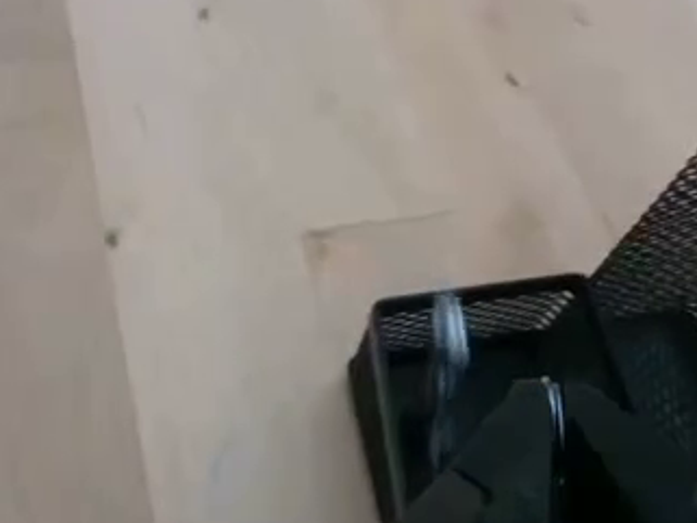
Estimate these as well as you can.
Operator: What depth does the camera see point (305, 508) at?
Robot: Roughly 16.1 cm.
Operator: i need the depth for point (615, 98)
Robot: Looks like 24.4 cm.
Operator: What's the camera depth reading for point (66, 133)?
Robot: It's about 20.2 cm away.
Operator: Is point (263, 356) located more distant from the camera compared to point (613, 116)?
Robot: No.
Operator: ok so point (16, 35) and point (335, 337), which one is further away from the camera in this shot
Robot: Point (16, 35), I'd say.
